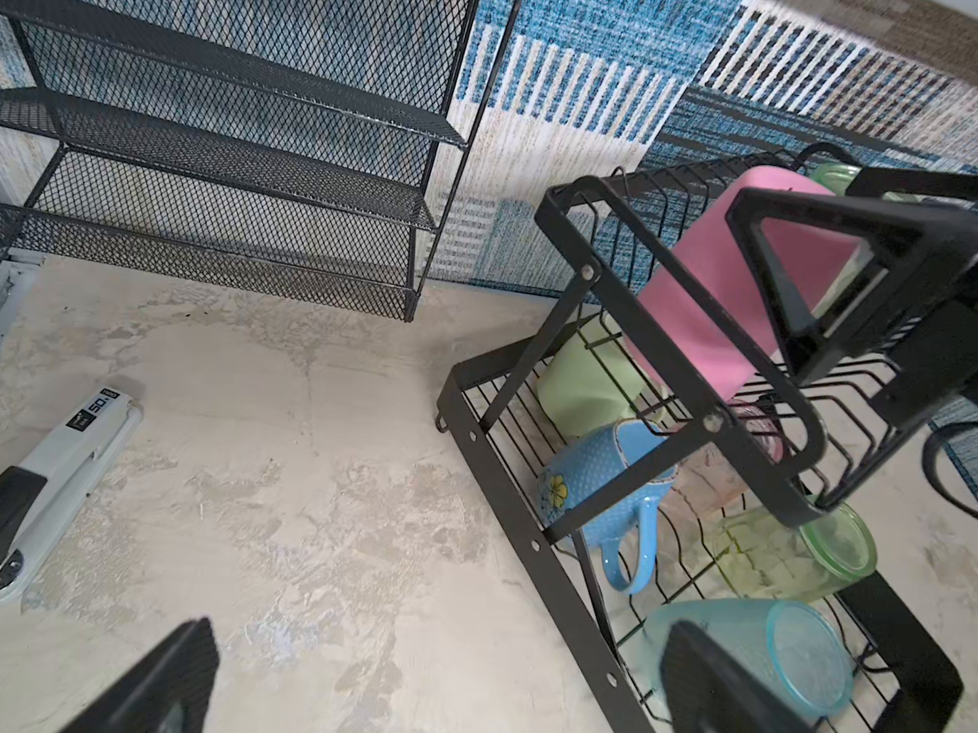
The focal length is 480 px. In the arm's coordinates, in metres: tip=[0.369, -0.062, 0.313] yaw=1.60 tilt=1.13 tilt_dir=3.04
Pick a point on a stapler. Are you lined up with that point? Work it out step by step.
Stapler: pixel (33, 493)
Spot straight below the gripper: (327, 727)
Error right in the picture ≈ -0.206 m
Error up in the picture ≈ 0.113 m
Picture right, in the arm's axes = (cos(yaw), sin(yaw)) = (cos(1.60), sin(1.60)) = (-0.029, 1.000)
Picture up, in the arm's axes = (-sin(yaw), cos(yaw)) = (-1.000, -0.029)
Move = error right × picture right + error up × picture up = -0.206 × (-0.029, 1.000) + 0.113 × (-1.000, -0.029) = (-0.107, -0.209) m
Target = tip + move = (0.369, -0.062) + (-0.107, -0.209) = (0.262, -0.271) m
Length of the move = √((-0.107)² + (-0.209)²) = 0.235 m
Lined up (within 0.02 m)? 0.235 ≥ 0.02, so no
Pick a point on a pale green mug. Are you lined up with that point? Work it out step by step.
Pale green mug: pixel (586, 386)
Spot straight below the gripper: (327, 727)
Error right in the picture ≈ 0.193 m
Error up in the picture ≈ 0.237 m
Picture right, in the arm's axes = (cos(yaw), sin(yaw)) = (cos(1.60), sin(1.60)) = (-0.029, 1.000)
Picture up, in the arm's axes = (-sin(yaw), cos(yaw)) = (-1.000, -0.029)
Move = error right × picture right + error up × picture up = 0.193 × (-0.029, 1.000) + 0.237 × (-1.000, -0.029) = (-0.243, 0.186) m
Target = tip + move = (0.369, -0.062) + (-0.243, 0.186) = (0.126, 0.124) m
Length of the move = √((-0.243)² + 0.186²) = 0.306 m
Lined up (within 0.02 m)? 0.306 ≥ 0.02, so no
